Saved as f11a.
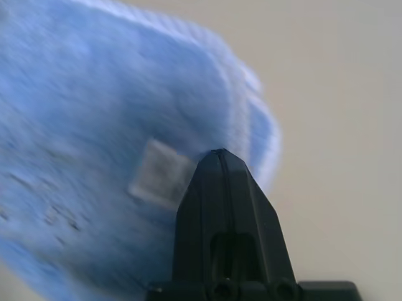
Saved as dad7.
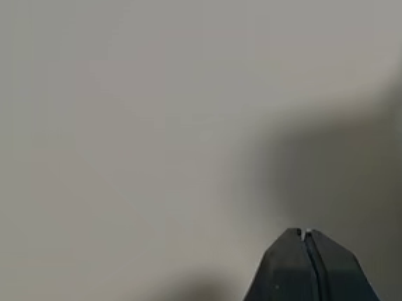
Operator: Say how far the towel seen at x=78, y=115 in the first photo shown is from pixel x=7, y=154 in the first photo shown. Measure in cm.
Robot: 3.9 centimeters
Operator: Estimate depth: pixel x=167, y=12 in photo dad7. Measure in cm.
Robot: It's 19.7 centimeters away.
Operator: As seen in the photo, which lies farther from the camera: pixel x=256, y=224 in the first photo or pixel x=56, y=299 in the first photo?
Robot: That's pixel x=56, y=299 in the first photo.
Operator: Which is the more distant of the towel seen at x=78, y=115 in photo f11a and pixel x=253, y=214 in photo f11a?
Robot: The towel seen at x=78, y=115 in photo f11a.
